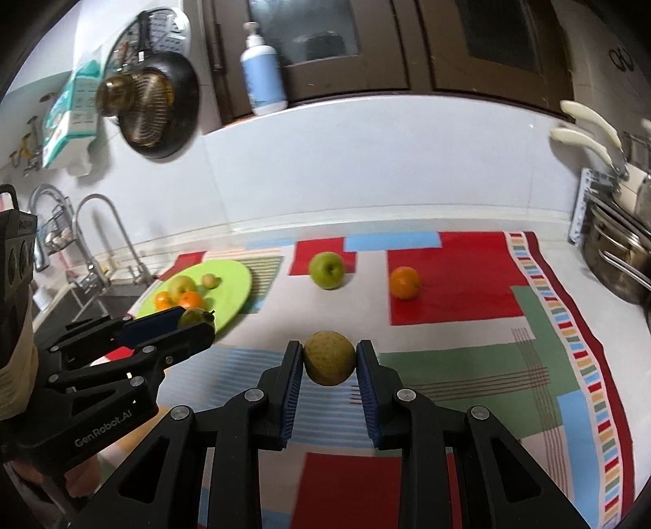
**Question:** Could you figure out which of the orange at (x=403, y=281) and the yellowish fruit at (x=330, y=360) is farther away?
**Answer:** The orange

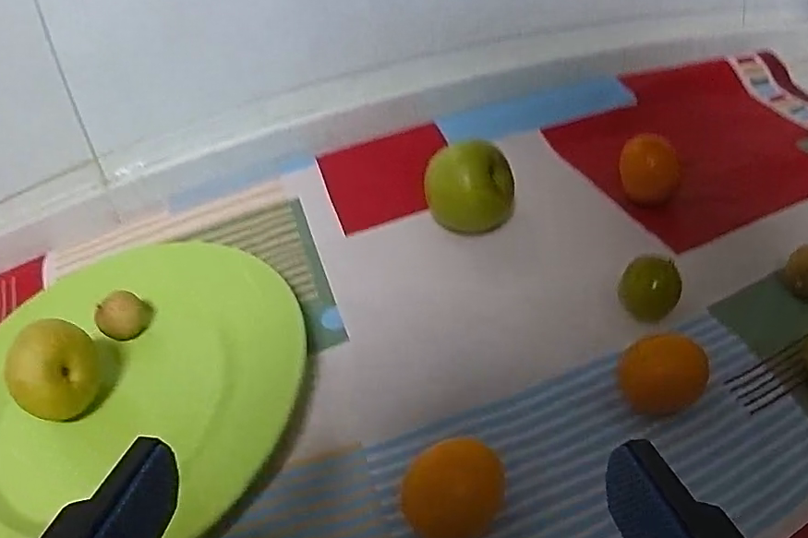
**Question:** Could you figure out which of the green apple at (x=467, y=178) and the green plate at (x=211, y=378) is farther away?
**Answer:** The green apple

